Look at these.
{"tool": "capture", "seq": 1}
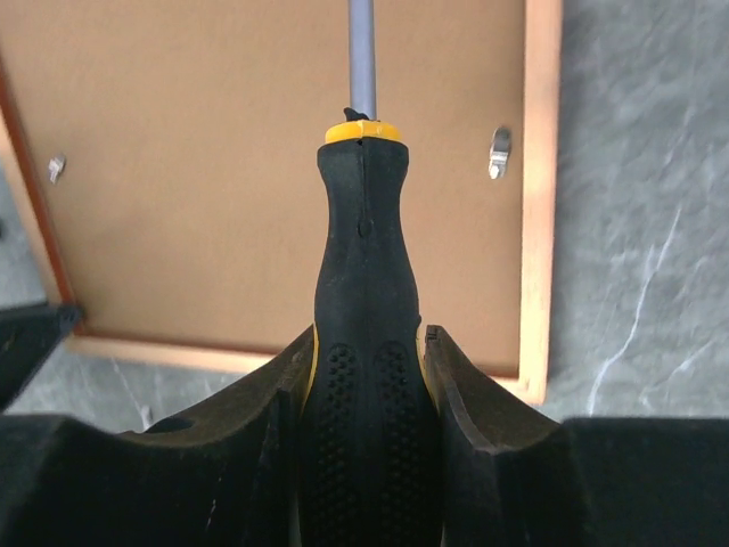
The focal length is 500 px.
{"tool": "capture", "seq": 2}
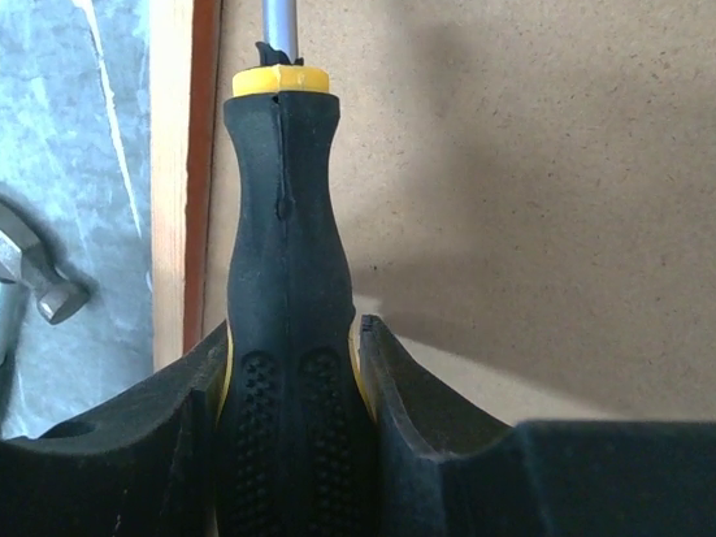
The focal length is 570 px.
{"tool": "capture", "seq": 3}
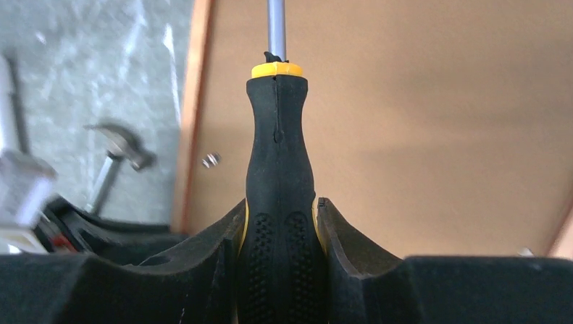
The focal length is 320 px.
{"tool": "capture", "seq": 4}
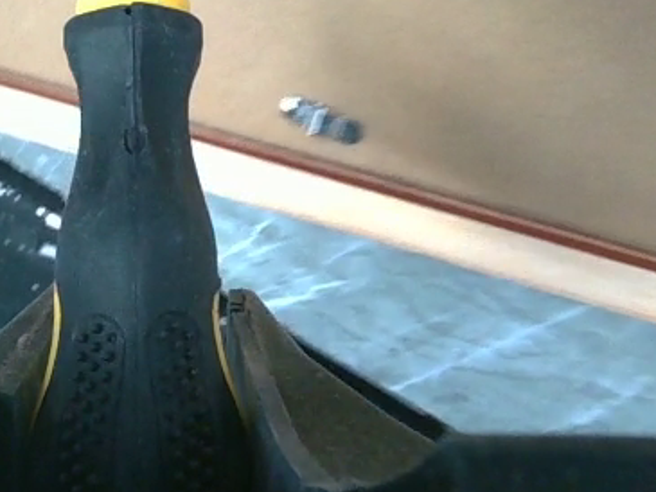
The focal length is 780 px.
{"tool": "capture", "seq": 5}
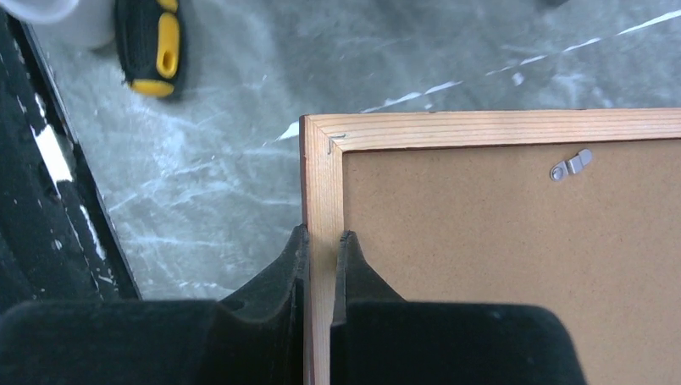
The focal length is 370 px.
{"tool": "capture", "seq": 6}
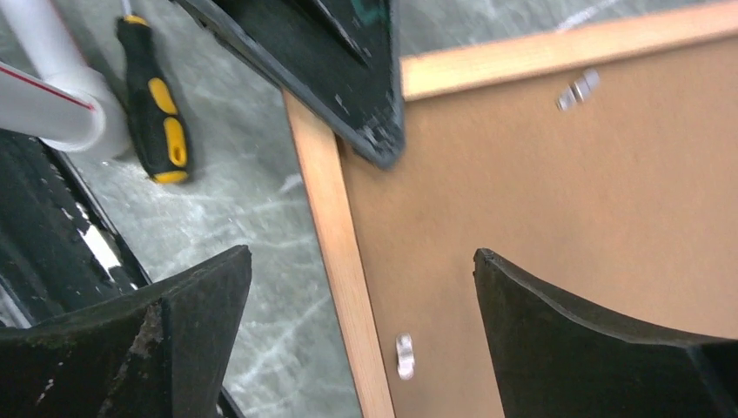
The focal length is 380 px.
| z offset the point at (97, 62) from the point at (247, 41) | 138 millimetres |
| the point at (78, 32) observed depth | 238 millimetres |
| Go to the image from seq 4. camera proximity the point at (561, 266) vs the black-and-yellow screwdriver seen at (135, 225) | the black-and-yellow screwdriver seen at (135, 225) |
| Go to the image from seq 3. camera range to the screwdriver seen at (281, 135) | 102 millimetres |
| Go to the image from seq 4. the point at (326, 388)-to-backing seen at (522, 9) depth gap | 107 millimetres |
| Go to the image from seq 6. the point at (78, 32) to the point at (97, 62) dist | 21 millimetres |
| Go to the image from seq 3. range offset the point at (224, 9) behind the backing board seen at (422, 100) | 49 millimetres |
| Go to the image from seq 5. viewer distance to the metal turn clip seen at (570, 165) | 171 millimetres |
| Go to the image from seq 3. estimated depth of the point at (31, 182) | 210 millimetres |
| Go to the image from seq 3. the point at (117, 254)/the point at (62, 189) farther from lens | the point at (62, 189) |
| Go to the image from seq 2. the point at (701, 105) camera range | 103 millimetres |
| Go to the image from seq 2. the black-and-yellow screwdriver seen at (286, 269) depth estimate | 97 millimetres |
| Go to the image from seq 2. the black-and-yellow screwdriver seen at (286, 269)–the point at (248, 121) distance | 28 millimetres |
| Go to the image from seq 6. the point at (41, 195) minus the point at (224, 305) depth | 114 millimetres |
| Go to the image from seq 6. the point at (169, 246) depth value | 251 millimetres |
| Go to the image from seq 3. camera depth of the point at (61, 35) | 359 millimetres |
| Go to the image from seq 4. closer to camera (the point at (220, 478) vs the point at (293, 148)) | the point at (220, 478) |
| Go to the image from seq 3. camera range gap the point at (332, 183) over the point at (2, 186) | 73 millimetres |
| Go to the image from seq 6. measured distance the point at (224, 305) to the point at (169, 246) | 157 millimetres |
